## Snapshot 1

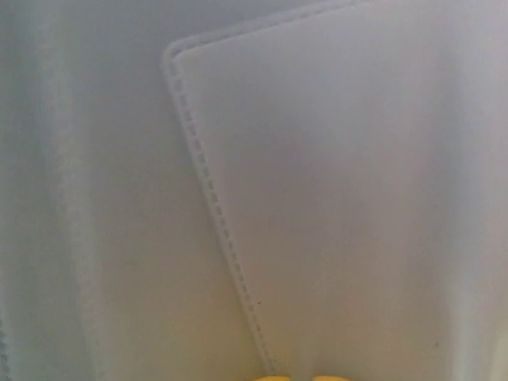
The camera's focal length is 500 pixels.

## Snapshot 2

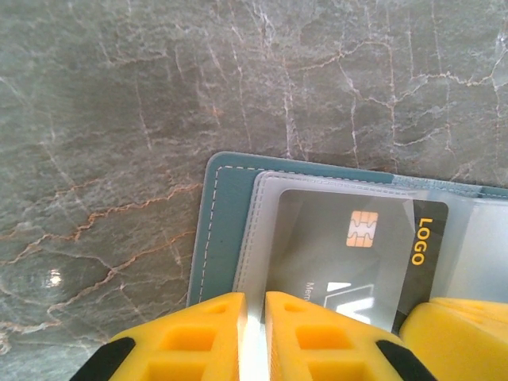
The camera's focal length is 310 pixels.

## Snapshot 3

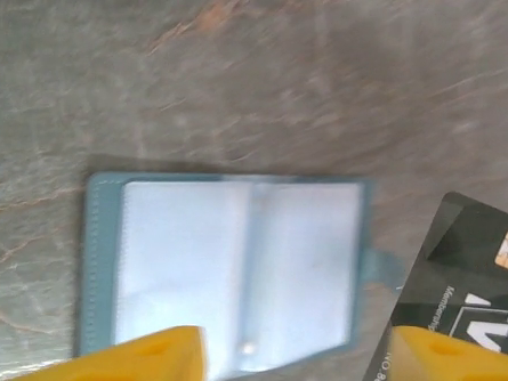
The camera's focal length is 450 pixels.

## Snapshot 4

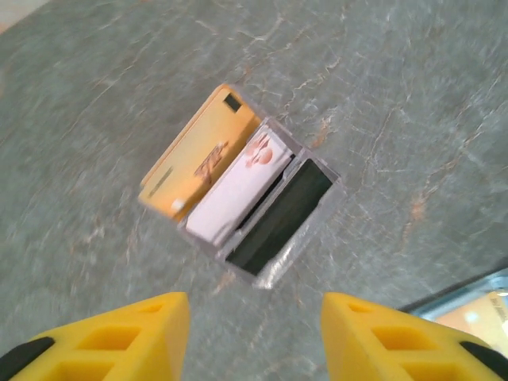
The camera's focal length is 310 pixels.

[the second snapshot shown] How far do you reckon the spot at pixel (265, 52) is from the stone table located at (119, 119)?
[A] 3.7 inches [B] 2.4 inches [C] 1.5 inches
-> C
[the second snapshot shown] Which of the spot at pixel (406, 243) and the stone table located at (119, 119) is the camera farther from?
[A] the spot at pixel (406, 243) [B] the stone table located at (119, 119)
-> A
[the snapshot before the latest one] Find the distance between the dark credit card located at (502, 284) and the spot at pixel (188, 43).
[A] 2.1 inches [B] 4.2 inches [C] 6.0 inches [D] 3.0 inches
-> C
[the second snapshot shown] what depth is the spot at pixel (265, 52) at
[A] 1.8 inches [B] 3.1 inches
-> B
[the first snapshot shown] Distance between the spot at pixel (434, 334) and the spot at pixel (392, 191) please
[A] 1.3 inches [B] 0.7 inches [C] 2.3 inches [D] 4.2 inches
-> A
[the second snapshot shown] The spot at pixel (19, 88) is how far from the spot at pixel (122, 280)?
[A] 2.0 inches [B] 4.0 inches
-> A
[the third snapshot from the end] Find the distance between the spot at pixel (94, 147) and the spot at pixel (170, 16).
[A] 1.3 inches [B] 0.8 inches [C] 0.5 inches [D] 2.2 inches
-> A
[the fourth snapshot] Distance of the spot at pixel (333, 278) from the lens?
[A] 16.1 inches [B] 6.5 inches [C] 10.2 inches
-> C
